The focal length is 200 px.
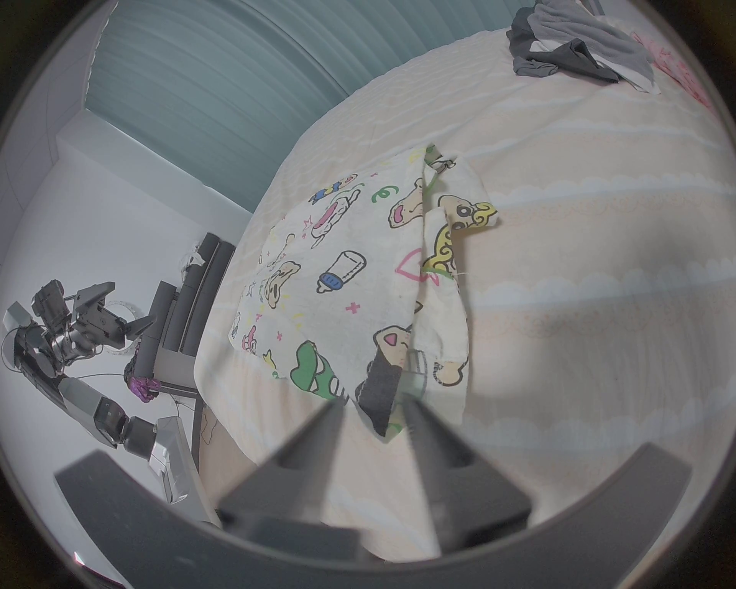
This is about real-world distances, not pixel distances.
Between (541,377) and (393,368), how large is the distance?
0.080 meters

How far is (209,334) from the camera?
48.6cm

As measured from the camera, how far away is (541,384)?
0.243 ft

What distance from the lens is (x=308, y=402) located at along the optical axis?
6.25 inches

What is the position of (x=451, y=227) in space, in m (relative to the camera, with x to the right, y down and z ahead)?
(0.064, -0.051, 0.142)

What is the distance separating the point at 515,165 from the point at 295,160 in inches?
32.19

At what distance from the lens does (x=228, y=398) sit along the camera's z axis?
0.872ft

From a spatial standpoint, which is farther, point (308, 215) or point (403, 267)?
point (308, 215)

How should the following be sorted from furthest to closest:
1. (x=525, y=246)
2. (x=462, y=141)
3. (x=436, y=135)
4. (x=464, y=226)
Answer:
(x=436, y=135) → (x=462, y=141) → (x=464, y=226) → (x=525, y=246)

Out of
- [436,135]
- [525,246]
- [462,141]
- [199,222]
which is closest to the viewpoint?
[525,246]

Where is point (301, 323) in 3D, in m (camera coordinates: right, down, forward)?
(-0.052, 0.022, 0.149)

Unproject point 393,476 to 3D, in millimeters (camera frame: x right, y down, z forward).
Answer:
(15, 113, 96)

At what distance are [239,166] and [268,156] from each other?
13.25 inches

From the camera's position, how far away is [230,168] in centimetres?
142.4

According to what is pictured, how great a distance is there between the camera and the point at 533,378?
78 mm

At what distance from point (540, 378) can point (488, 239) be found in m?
0.092

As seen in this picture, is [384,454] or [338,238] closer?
[384,454]

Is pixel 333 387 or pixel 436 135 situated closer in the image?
pixel 333 387

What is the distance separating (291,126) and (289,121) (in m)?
0.043

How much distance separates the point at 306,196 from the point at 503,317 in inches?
15.71

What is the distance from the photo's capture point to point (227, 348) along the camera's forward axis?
338 millimetres

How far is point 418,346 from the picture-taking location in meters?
0.117

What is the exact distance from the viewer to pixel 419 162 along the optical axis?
0.159 m
